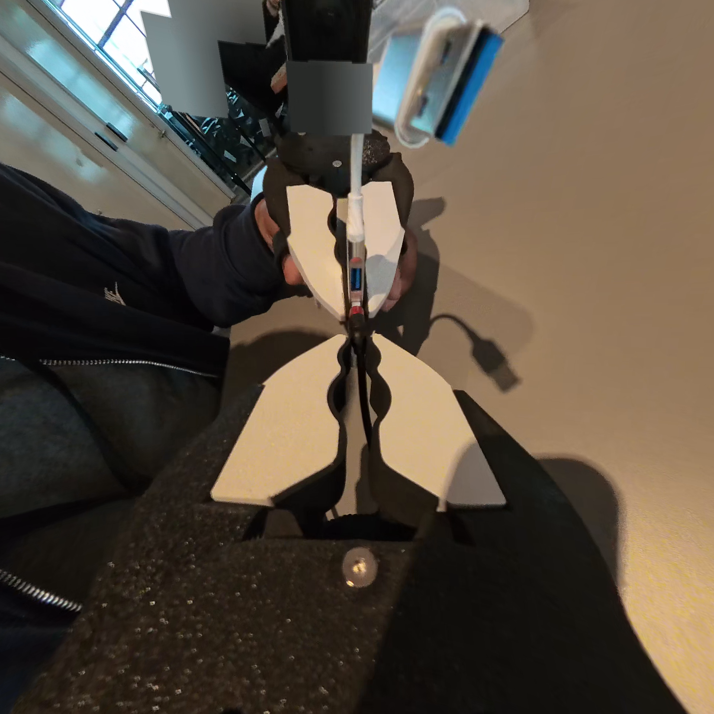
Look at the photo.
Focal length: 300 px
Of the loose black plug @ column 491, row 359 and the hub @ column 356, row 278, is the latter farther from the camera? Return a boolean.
False
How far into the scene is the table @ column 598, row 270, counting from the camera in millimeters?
Approximately 171 mm
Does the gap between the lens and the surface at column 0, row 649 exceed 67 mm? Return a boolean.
True
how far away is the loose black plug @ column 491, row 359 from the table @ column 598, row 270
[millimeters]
Approximately 77 mm
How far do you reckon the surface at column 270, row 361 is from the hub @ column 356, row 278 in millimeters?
Approximately 208 mm
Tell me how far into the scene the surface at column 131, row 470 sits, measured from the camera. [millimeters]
Approximately 233 mm
